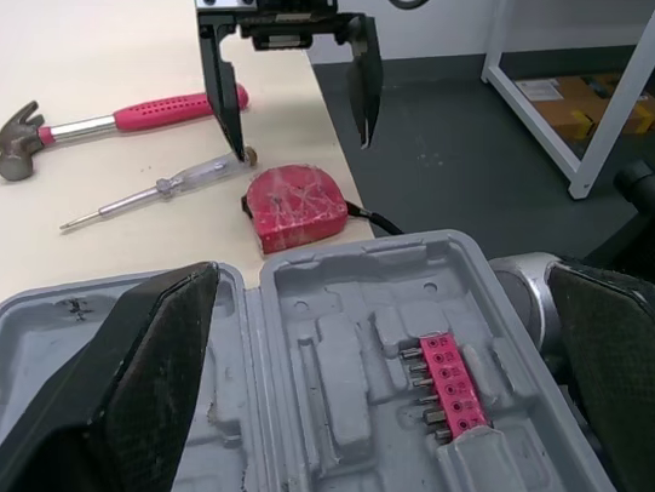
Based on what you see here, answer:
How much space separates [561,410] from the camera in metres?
0.200

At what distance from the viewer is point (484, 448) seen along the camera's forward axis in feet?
0.622

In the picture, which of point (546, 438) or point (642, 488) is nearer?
point (642, 488)

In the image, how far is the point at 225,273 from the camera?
0.251 m

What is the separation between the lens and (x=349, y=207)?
0.302 meters

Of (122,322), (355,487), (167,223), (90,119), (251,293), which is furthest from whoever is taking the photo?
(90,119)

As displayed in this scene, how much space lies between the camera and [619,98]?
1.181 m

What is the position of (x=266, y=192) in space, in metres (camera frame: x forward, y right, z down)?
(0.296, -0.037, -0.033)

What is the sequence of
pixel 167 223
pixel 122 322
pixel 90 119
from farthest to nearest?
pixel 90 119 > pixel 167 223 > pixel 122 322

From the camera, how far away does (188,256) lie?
0.284m

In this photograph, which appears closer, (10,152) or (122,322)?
(122,322)

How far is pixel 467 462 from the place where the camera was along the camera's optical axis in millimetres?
186

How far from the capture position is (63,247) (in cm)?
28.8

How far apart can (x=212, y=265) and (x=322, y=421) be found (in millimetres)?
128

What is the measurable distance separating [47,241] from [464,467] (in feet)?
0.858

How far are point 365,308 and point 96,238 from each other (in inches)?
6.73

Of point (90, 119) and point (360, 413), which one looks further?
point (90, 119)

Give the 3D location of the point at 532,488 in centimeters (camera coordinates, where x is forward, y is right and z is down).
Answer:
(19.3, 8.4, 9.9)

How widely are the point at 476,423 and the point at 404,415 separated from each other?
31mm

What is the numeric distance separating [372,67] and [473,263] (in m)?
0.128

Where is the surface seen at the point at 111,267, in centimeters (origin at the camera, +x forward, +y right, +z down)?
(27.7, -12.4, 1.2)

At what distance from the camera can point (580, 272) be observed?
3.52 inches

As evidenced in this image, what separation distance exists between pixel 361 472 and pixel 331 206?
15.0 cm
